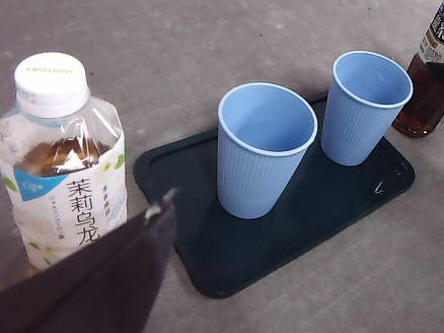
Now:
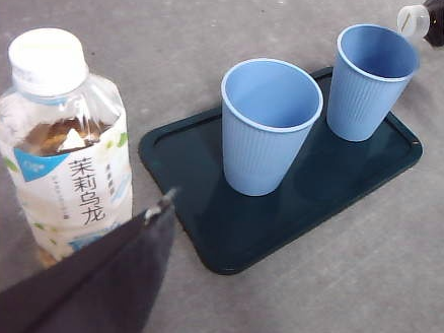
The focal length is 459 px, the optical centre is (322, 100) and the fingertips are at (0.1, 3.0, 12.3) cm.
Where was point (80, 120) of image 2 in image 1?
[80, 141]
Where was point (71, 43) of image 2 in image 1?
[75, 67]
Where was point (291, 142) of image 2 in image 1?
[285, 166]
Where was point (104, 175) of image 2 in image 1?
[101, 195]
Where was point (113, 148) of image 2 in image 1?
[111, 169]
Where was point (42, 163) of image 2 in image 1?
[40, 184]
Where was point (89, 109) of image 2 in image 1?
[89, 131]
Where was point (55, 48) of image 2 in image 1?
[60, 72]
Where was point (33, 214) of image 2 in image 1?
[29, 233]
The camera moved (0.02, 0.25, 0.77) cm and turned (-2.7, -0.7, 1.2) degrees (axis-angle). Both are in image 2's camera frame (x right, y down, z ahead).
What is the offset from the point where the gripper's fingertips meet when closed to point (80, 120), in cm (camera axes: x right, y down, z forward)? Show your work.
Match in image 1: (80, 141)
Lens distortion: small
With the camera's turn undone = (80, 141) rotated by (2.7, 0.7, -1.2) degrees = (89, 124)
Parallax in x = 89 − 80 = 9 px, too small to triangulate
Depth by eye ≈ 23.3 cm
Right of the camera = (x − centre x) × depth / focal length = (80 − 322) × 23.3 / 459 = -12.3 cm
Down from the camera = (y − centre y) × depth / focal length = (120 − 100) × 23.3 / 459 = 1.0 cm
From the fingertips = (right, down, depth) − fingertips = (-12.3, 1.0, 23.3) − (0.1, 3.0, 12.3) = (-12.4, -2.0, 11.0) cm
Between the fingers? no
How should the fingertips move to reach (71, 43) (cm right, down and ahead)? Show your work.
Match in image 1: (75, 67)
Lens distortion: small
With the camera's turn undone = (75, 67) rotated by (2.7, 0.7, -1.2) degrees = (80, 51)
Parallax in x = 80 − 71 = 9 px, too small to triangulate
Depth by eye ≈ 22.1 cm
Right of the camera = (x − centre x) × depth / focal length = (71 − 322) × 22.1 / 459 = -12.1 cm
Down from the camera = (y − centre y) × depth / focal length = (43 − 100) × 22.1 / 459 = -2.7 cm
From the fingertips = (right, down, depth) − fingertips = (-12.1, -2.7, 22.1) − (0.1, 3.0, 12.3) = (-12.2, -5.7, 9.8) cm
Between the fingers? no
